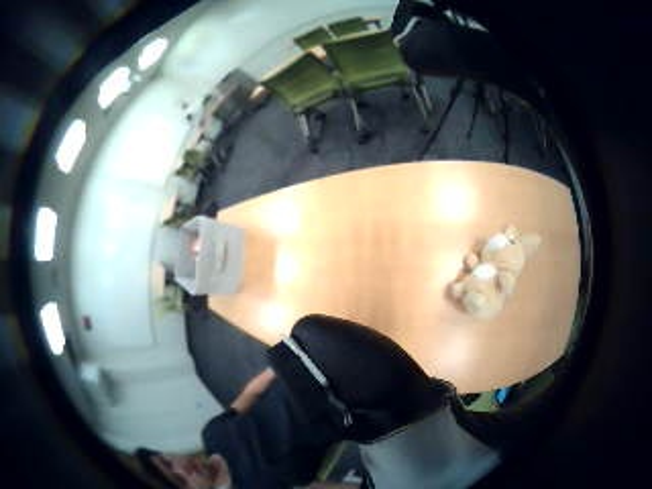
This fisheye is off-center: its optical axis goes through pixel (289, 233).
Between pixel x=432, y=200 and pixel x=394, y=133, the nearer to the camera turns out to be pixel x=432, y=200.
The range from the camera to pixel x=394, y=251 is 26.1 centimetres.
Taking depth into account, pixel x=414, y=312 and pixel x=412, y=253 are 10.9 centimetres apart.
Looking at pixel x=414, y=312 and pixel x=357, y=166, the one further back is pixel x=357, y=166.
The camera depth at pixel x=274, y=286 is 41.8 centimetres.
